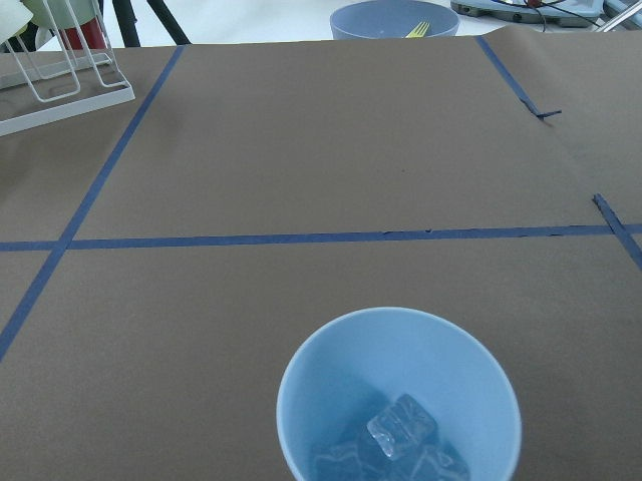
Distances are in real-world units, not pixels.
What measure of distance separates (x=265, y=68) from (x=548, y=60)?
340 mm

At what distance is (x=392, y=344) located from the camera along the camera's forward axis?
19.0 centimetres

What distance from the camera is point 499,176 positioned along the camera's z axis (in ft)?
1.266

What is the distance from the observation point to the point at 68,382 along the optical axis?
0.846 feet

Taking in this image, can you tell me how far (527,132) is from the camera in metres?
0.437

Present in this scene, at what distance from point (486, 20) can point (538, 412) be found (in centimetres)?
94.3

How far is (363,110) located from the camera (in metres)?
0.480

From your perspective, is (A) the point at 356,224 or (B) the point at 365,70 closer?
(A) the point at 356,224

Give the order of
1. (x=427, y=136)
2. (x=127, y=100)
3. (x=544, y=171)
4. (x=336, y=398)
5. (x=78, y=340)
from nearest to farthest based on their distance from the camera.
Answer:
(x=336, y=398) < (x=78, y=340) < (x=544, y=171) < (x=427, y=136) < (x=127, y=100)

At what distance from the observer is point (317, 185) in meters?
0.385

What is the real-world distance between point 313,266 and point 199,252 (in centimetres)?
8.3

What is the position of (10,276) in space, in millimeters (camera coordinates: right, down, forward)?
(-215, 23, 321)

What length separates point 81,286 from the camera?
311 mm

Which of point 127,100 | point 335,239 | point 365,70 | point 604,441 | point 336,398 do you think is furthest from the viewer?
point 365,70

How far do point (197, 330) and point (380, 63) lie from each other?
0.420m

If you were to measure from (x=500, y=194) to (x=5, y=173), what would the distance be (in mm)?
427

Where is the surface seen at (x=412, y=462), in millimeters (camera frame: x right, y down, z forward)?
(38, 92, 195)

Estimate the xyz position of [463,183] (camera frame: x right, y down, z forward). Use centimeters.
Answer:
(11.6, -4.8, 38.1)

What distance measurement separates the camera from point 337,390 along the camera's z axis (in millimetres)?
195

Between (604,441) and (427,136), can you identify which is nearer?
(604,441)

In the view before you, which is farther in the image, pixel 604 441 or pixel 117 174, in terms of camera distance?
pixel 117 174

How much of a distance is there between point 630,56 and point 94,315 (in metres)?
0.640

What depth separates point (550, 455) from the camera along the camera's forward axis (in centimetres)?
21.9
